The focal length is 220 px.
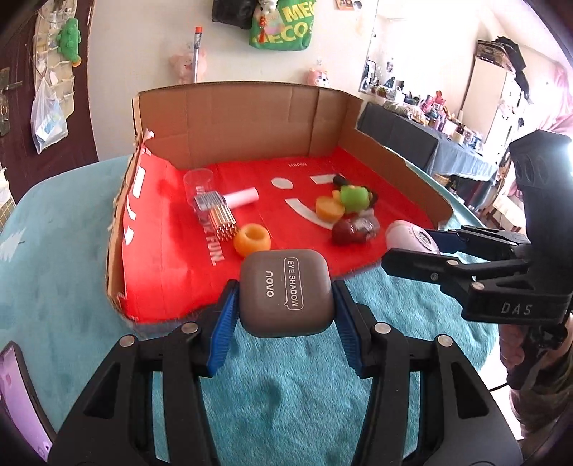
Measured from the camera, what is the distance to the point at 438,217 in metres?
0.246

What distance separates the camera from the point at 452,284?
0.093 m

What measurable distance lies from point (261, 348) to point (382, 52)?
1739 millimetres

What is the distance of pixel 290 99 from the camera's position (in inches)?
12.31

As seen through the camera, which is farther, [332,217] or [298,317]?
[332,217]

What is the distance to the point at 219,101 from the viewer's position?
0.272m

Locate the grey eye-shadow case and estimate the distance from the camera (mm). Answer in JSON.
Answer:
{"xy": [285, 292], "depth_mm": 105}

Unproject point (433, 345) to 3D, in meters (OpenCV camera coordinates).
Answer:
(0.058, 0.045, 0.063)

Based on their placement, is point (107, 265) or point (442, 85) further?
point (442, 85)

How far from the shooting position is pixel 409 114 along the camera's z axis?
3.649 ft

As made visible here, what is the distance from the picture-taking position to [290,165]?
1.217 ft

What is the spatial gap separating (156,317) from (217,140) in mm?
271

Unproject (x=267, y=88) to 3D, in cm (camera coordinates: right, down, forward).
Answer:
(-2.6, -21.2, 28.6)

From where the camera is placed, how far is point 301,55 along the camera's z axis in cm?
99.9

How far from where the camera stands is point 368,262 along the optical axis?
230mm

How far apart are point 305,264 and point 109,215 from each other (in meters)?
0.269

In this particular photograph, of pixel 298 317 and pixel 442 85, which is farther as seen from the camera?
pixel 442 85

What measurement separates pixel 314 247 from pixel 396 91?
1546mm
